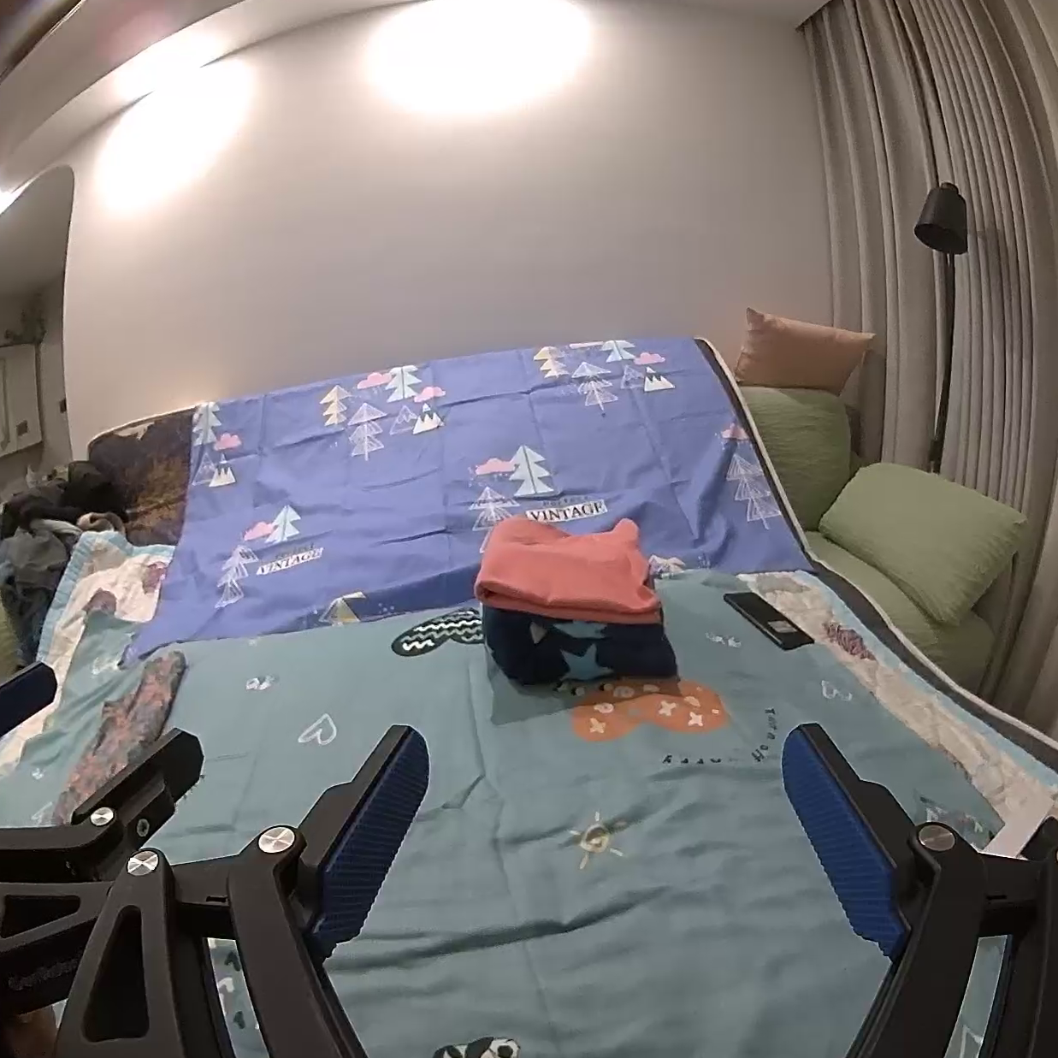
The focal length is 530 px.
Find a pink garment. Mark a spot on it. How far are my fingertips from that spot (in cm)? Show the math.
Where the fingertips would meet: at (606, 732), depth ≈ 12.9 cm
Pink garment: at (539, 569), depth ≈ 52.7 cm
Ahead = object depth − fingertip depth = 52.7 − 12.9 = 39.8 cm
Right of the fingertips ≈ -6.4 cm
Down from the fingertips ≈ -5.4 cm
Distance = √(ahead² + right² + down²) = √(39.8² + (-6.4)² + (-5.4)²) = 40.7 cm
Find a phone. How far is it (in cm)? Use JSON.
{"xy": [747, 603], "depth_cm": 77.0}
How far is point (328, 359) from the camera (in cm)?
119.4
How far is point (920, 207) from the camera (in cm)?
88.6
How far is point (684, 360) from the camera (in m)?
1.299
